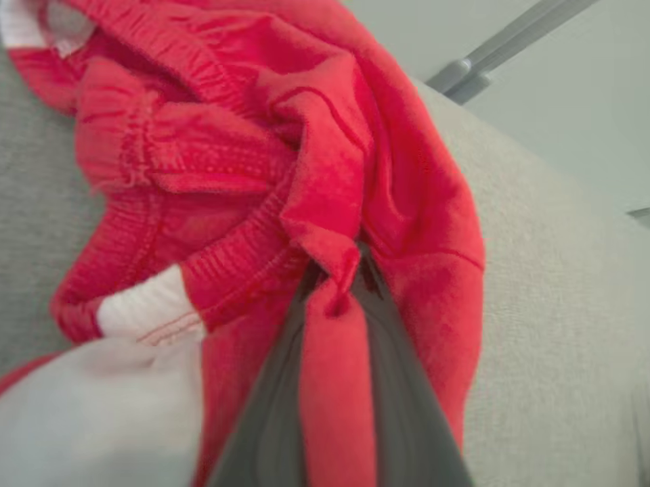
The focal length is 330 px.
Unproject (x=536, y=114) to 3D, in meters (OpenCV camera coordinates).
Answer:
(0.427, -0.260, 0.639)

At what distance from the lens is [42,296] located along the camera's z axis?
0.10m

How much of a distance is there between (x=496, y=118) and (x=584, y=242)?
433 mm

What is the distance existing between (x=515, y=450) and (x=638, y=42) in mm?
627

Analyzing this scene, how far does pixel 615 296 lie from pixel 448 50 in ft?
1.40

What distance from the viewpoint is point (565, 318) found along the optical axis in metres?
0.26

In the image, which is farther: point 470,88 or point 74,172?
point 470,88

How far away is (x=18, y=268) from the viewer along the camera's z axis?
0.326 feet

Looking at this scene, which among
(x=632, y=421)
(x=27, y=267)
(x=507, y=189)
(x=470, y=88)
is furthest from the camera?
(x=470, y=88)

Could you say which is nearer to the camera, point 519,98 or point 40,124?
point 40,124

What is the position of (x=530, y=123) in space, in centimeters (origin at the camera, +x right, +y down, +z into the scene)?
(42.9, -25.1, 66.3)

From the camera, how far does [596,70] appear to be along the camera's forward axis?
0.52 m

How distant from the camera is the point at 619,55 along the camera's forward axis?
19.20 inches

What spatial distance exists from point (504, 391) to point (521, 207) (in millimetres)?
150

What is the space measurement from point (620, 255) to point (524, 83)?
1.176ft

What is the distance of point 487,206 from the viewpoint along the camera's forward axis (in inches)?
9.42

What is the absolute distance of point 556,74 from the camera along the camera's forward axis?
53.9cm

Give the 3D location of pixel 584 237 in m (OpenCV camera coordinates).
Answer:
(0.267, -0.006, 0.328)

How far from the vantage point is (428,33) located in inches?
19.28

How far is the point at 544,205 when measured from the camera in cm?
29.6

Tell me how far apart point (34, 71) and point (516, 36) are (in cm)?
59.8

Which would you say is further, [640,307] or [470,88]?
[470,88]

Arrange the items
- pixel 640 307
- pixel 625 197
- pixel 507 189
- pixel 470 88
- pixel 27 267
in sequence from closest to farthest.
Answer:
pixel 27 267, pixel 507 189, pixel 640 307, pixel 470 88, pixel 625 197
